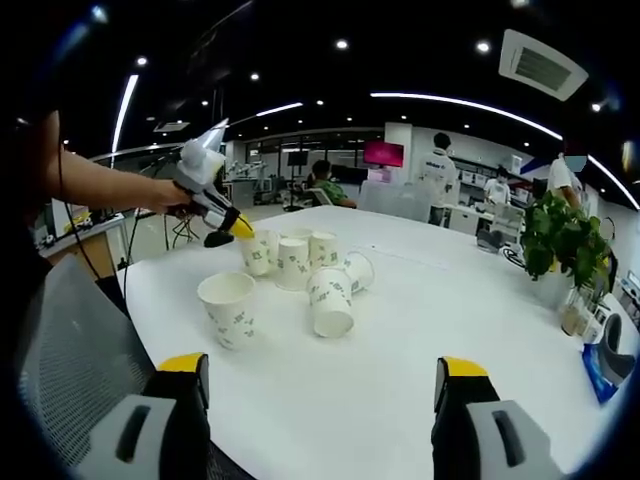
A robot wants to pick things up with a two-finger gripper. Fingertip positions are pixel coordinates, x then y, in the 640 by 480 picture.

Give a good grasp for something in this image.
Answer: [[196, 310], [262, 298]]

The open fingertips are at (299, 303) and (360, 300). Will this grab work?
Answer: Yes

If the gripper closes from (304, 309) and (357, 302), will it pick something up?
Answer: Yes

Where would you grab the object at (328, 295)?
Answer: [[302, 301], [358, 297]]

